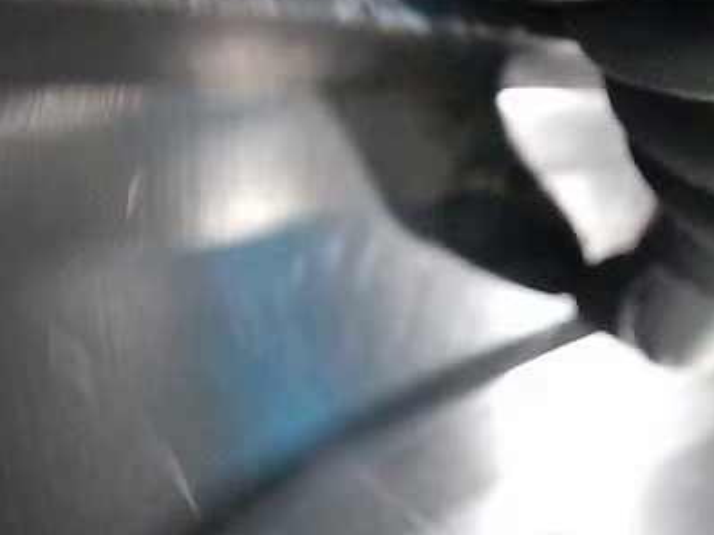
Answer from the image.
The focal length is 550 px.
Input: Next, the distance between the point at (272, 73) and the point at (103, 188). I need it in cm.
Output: Just about 2.6 cm.
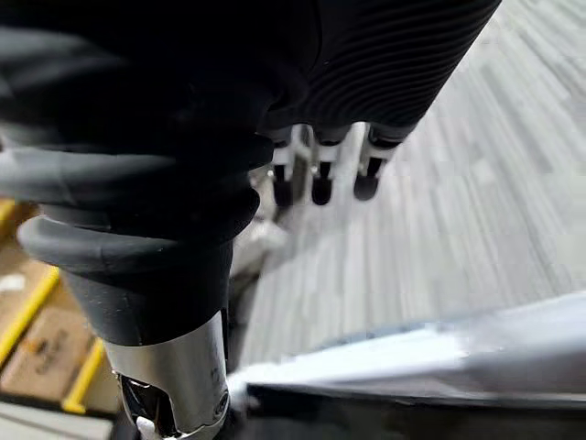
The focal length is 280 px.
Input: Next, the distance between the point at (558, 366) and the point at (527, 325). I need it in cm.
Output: Just about 2.1 cm.
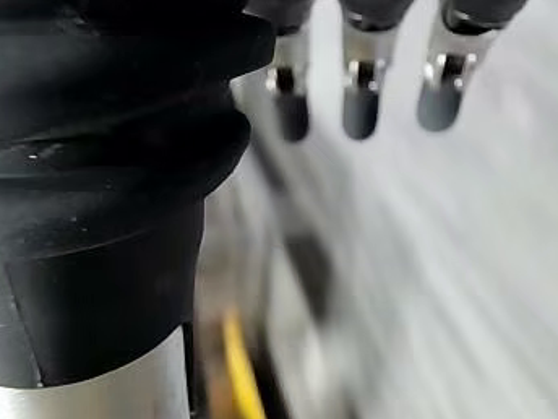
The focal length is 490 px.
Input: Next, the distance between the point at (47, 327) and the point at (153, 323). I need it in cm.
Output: Just about 1.6 cm.
